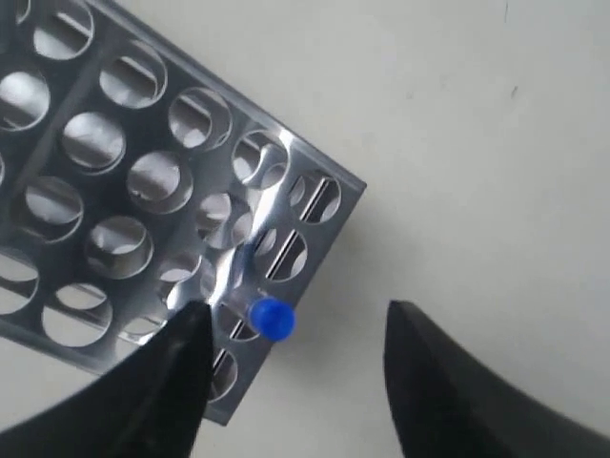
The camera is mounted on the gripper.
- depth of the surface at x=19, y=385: 23.4 cm
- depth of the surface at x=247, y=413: 28.2 cm
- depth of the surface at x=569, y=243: 35.7 cm
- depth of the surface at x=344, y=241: 29.0 cm
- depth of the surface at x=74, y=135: 22.2 cm
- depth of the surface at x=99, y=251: 16.5 cm
